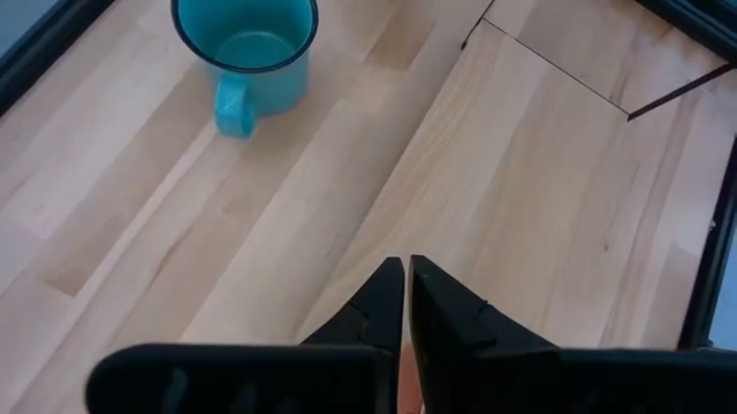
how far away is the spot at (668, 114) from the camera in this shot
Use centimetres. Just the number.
49.0

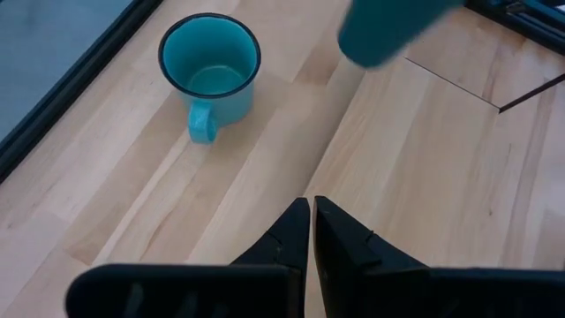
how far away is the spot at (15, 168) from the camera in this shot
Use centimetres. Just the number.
35.1

